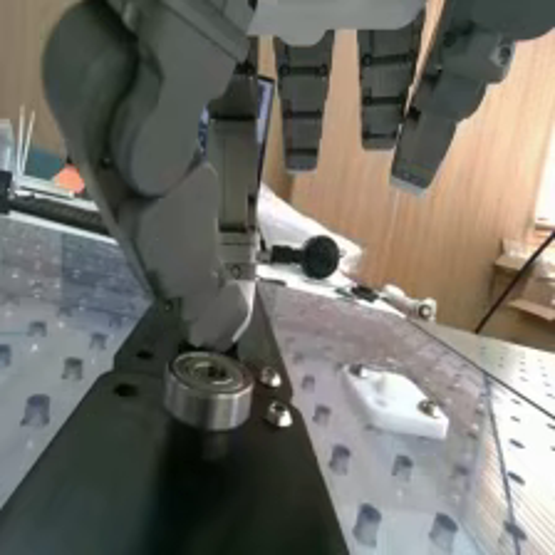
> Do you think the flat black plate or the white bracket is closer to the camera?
The flat black plate
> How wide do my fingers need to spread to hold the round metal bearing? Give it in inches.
Roughly 1 inch
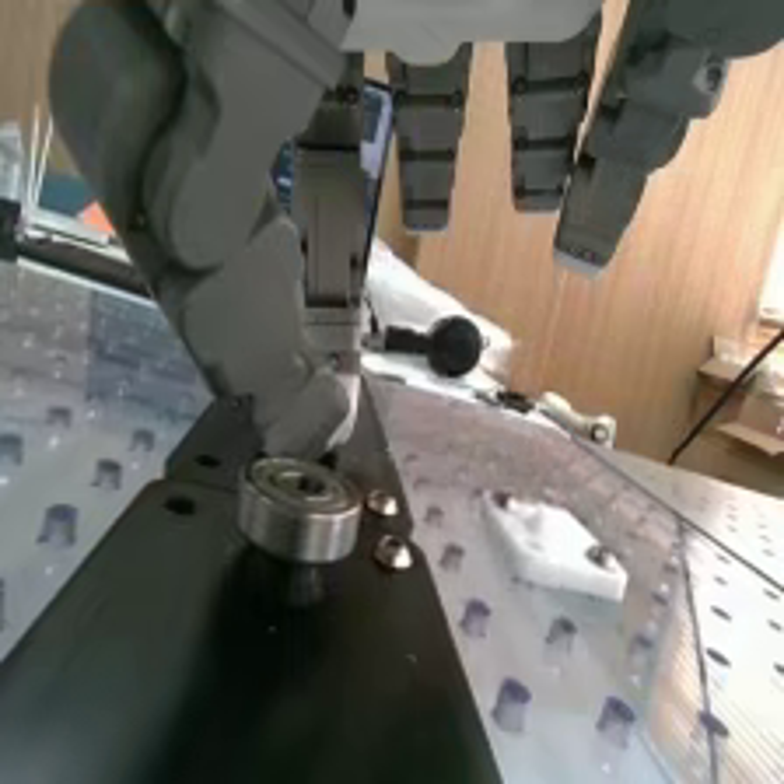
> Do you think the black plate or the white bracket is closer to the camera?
The black plate
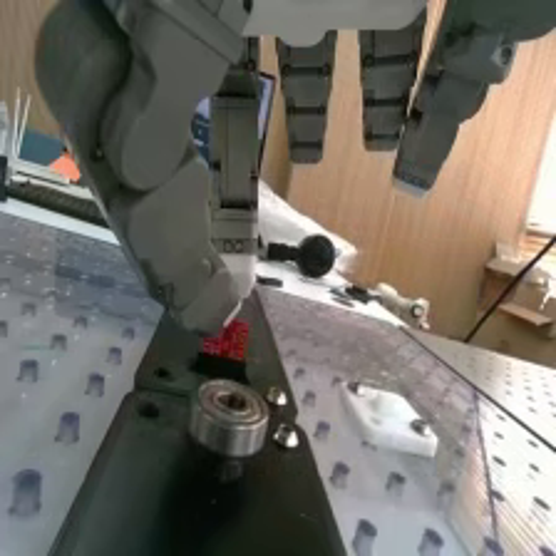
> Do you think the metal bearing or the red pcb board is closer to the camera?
The metal bearing
